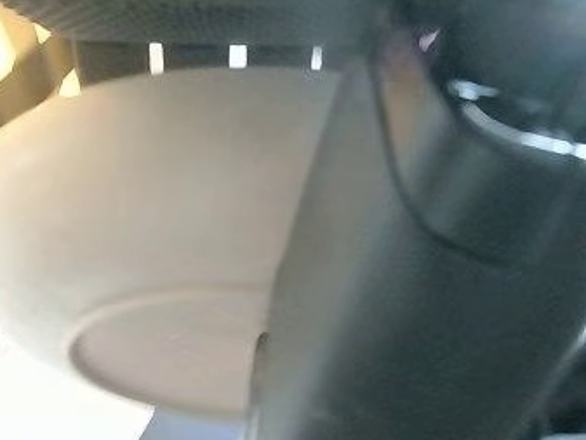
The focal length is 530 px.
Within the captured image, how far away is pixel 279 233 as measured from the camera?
0.087m

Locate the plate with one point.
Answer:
(124, 253)

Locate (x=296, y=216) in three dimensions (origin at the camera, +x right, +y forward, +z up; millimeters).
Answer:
(0, 83, 1)

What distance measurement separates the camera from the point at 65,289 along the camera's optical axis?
0.102 meters

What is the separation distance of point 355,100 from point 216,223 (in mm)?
35

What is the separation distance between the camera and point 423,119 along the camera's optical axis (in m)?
0.054

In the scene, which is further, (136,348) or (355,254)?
(136,348)

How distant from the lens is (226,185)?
0.279 feet

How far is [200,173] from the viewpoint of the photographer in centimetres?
8.5

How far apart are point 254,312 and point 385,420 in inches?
1.21

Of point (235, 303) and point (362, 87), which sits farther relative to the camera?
point (235, 303)

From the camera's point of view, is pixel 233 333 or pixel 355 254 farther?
pixel 233 333

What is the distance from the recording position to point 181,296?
0.097 metres

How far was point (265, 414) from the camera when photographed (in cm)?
8.8

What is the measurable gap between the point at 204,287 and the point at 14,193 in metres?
0.040

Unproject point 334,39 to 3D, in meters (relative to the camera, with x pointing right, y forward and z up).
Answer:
(0.005, 0.066, 0.023)

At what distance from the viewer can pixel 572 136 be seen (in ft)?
0.181

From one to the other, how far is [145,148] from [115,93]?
0.010m
